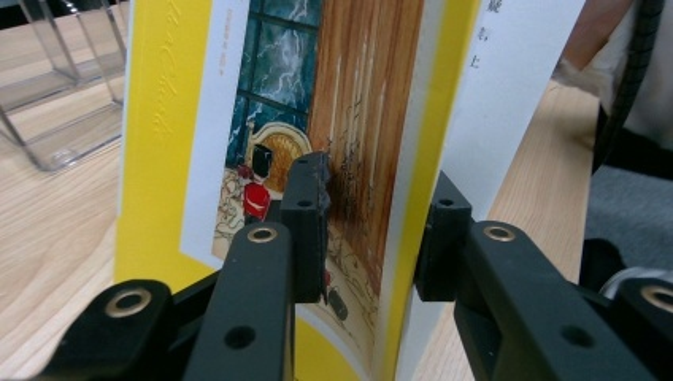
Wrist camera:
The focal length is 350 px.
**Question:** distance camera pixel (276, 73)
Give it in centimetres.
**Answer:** The depth is 13.1 cm.

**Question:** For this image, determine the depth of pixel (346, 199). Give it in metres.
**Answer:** About 0.103 m from the camera.

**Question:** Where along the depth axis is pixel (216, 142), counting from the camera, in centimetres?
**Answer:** Somewhere near 14.4 cm.

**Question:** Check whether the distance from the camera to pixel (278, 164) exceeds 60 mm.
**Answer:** Yes.

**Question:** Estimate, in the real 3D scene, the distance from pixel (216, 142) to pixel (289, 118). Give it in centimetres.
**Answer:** Looks like 3.5 cm.

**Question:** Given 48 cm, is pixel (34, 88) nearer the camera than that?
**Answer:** Yes.

